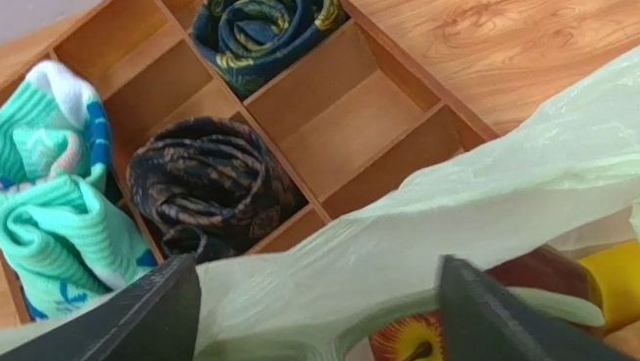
the surface at [80, 149] camera range: 357 mm.
the surface at [96, 128] camera range: 358 mm.
the wooden compartment tray at [350, 123] camera range: 391 mm.
the surface at [267, 156] camera range: 307 mm.
the surface at [389, 56] camera range: 357 mm.
